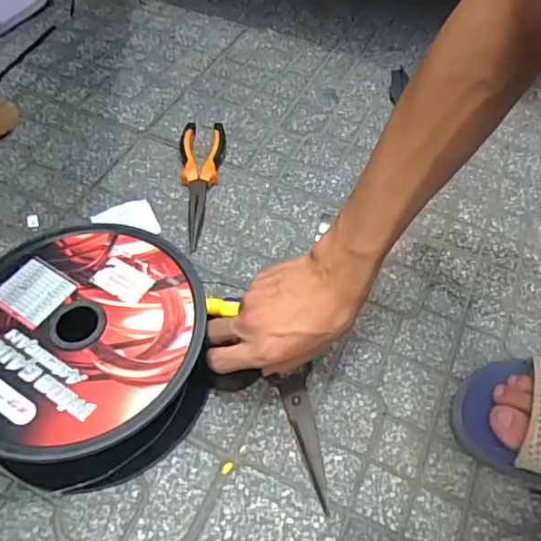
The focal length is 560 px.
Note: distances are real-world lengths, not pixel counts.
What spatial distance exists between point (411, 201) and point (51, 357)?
304 millimetres

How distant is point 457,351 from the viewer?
1.861ft

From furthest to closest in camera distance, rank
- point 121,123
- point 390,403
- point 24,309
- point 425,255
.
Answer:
point 121,123 → point 425,255 → point 390,403 → point 24,309

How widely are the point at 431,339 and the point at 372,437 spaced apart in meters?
0.12

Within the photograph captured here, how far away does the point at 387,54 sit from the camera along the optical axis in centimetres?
83.9

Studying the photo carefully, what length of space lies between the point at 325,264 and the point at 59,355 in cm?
22.1

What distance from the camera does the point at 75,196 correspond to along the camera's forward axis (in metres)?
0.68

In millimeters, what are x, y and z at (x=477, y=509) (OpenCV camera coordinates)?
(174, 196, 492)

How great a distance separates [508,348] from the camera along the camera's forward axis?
568 millimetres

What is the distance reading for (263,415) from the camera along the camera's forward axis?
1.755 feet

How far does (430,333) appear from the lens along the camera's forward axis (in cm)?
57.8

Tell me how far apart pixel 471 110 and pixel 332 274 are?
0.16 metres

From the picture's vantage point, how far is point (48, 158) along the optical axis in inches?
27.97

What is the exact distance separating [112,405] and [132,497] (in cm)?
9.8

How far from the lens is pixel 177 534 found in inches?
19.12

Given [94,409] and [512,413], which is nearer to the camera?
[94,409]

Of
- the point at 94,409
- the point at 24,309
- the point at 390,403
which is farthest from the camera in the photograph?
the point at 390,403

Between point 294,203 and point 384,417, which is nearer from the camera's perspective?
point 384,417

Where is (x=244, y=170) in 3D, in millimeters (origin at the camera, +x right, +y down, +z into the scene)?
(-32, -128, 702)

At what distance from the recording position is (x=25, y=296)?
19.56 inches

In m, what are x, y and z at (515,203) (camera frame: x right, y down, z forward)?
(0.304, -0.083, 0.673)

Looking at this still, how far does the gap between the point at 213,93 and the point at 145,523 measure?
53.7 centimetres

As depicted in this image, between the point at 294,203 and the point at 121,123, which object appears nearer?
the point at 294,203
